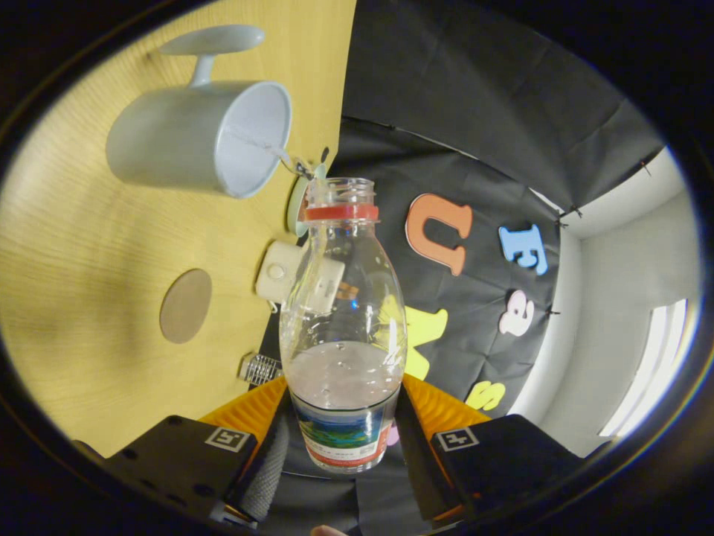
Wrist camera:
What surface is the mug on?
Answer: A light wooden table
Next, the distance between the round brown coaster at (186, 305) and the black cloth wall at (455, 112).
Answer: 116.5 cm
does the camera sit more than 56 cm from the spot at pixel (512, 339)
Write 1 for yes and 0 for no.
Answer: 1
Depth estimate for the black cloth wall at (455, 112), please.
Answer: It's 77.0 cm away.
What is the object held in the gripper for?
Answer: Holding liquid to drink or pour
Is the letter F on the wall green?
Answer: No, the letter F is blue.
